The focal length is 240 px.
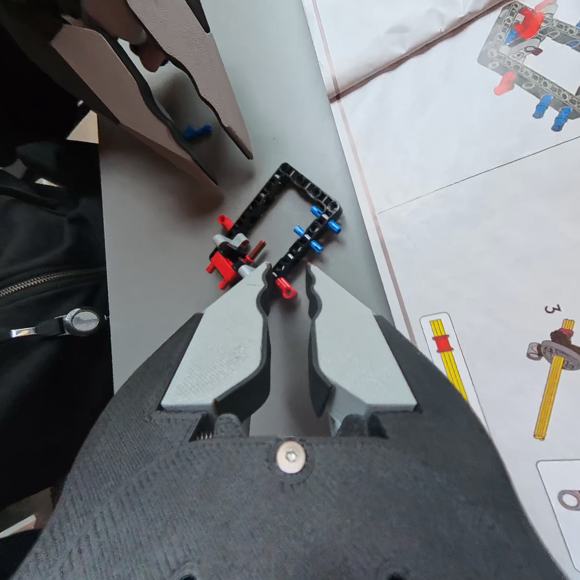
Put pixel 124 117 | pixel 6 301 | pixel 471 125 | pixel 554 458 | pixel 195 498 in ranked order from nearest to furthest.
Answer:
pixel 195 498, pixel 554 458, pixel 471 125, pixel 124 117, pixel 6 301

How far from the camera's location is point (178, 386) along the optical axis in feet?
0.222

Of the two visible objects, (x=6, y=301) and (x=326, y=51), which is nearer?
(x=326, y=51)

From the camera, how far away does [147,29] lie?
0.128 meters

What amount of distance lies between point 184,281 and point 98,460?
162 mm

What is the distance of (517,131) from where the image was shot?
0.389 ft

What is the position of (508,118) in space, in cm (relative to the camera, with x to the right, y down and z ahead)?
(10.8, -8.5, 12.0)

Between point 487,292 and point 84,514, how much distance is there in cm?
15.9

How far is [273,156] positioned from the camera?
17.7cm

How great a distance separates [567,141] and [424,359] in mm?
128

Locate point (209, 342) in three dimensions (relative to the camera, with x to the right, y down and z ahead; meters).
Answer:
(-0.027, 0.018, 0.082)

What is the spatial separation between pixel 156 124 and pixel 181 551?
19.3 cm

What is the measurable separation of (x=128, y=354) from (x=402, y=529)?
0.801 ft

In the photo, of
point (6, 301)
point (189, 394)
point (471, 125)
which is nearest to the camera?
point (189, 394)

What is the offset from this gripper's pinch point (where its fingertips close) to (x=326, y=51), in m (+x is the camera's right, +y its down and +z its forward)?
(0.024, -0.137, 0.001)

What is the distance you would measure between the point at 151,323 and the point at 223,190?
0.129 metres

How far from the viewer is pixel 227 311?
0.096m

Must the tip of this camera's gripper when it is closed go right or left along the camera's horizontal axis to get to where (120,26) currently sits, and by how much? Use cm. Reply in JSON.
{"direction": "left", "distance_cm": 9.8}

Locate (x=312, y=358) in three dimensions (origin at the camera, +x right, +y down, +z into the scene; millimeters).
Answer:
(7, 22, 77)

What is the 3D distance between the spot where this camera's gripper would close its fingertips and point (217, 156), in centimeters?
12.1

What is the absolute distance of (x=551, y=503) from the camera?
0.342 ft

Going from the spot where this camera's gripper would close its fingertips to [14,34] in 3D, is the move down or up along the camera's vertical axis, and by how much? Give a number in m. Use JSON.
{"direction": "up", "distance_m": 0.116}

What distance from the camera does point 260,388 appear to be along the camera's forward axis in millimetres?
72

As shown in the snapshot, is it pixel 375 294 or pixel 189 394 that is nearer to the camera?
pixel 189 394

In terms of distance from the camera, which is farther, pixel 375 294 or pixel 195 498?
pixel 375 294

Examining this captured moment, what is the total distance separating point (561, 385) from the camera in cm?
10.6

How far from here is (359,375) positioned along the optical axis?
0.072 metres
